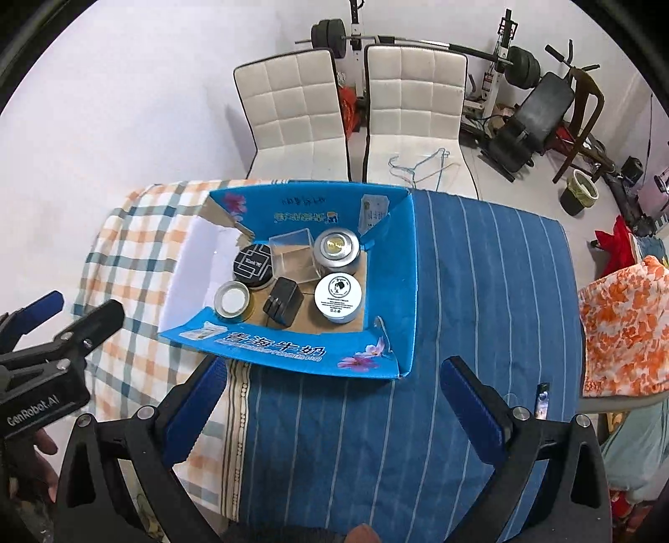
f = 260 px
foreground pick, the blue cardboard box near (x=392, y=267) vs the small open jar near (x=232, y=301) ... The blue cardboard box.
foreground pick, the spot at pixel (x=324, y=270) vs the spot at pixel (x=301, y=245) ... The spot at pixel (x=324, y=270).
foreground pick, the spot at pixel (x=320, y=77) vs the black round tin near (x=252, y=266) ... The black round tin near (x=252, y=266).
